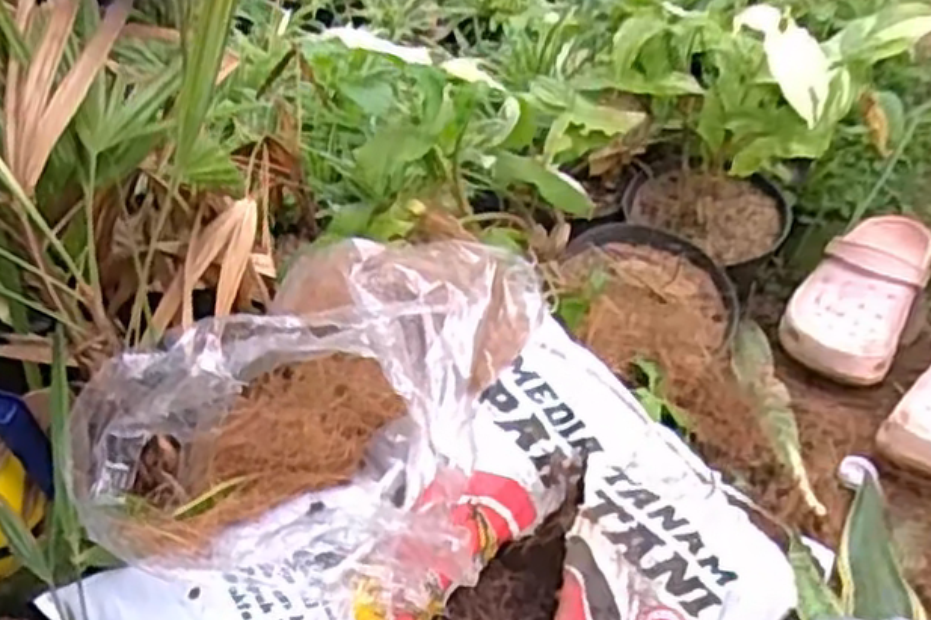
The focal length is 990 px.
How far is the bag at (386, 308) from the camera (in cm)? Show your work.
Edges: (84, 527), (531, 266)
Physical span ≈ 36.9 cm
Span in pixels = √((531 − 84)² + (527 − 266)²) = 518 px
Distance from the camera = focal length × physical span / span in pixels = 990 × 36.9 / 518 = 70.5 cm
